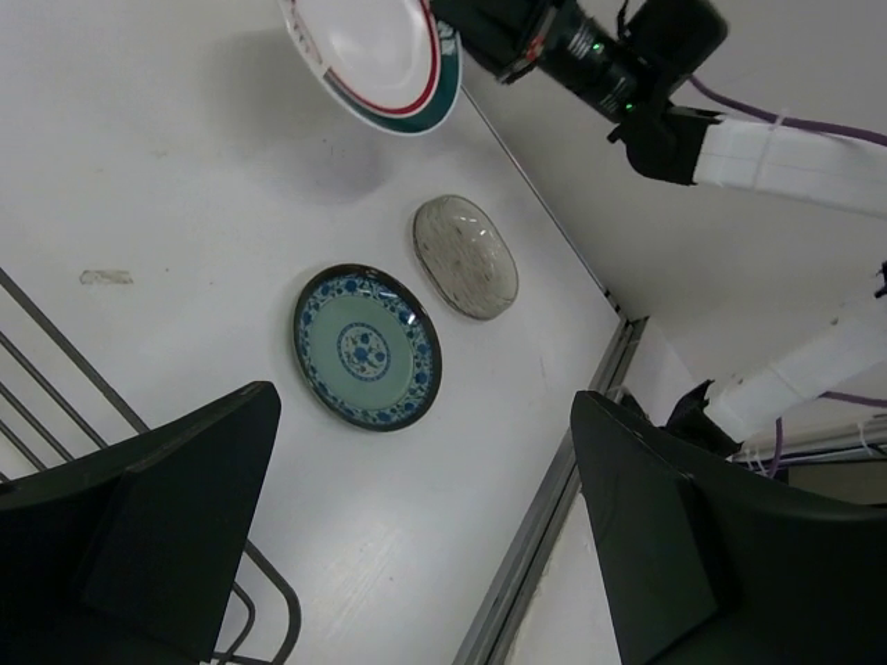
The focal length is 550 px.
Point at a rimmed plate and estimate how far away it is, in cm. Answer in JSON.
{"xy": [367, 347], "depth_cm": 48.1}
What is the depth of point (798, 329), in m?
0.773
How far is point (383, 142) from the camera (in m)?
0.596
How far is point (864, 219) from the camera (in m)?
0.666
